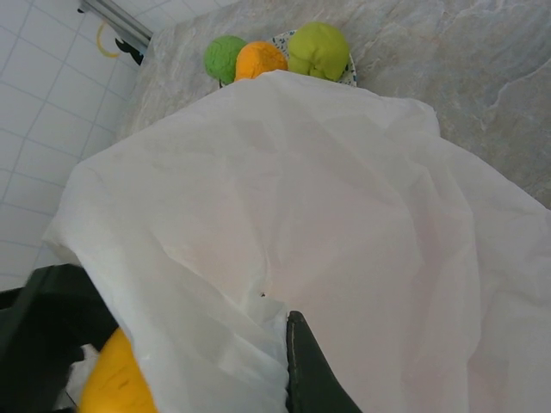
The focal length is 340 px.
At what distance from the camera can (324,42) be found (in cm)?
33.5

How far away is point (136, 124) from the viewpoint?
0.674 metres

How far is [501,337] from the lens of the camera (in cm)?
21.7

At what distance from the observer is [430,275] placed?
245 mm

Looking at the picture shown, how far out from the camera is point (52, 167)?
2.293ft

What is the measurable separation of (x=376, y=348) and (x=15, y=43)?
80.1 centimetres

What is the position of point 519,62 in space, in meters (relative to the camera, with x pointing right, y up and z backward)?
(0.201, 0.121, -0.278)

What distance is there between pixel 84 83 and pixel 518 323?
844 mm

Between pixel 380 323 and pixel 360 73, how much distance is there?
268 millimetres

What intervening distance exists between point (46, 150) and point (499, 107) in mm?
779

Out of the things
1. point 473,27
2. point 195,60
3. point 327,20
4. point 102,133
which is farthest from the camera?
point 102,133

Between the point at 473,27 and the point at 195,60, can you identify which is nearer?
the point at 473,27

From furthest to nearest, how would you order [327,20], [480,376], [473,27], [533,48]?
[327,20] → [473,27] → [533,48] → [480,376]

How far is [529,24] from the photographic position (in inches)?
11.12

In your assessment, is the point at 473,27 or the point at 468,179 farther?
the point at 473,27

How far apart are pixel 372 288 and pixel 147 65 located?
703 millimetres

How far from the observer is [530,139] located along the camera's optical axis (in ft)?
0.842

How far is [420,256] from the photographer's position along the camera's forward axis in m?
0.247

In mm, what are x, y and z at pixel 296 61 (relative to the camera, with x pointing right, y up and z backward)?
(19, 152, -350)

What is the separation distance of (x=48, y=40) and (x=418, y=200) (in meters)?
0.777

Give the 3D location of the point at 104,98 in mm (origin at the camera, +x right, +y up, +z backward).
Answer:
(-396, 247, -760)

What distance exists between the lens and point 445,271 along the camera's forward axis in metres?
0.240

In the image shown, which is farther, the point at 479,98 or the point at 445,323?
the point at 479,98
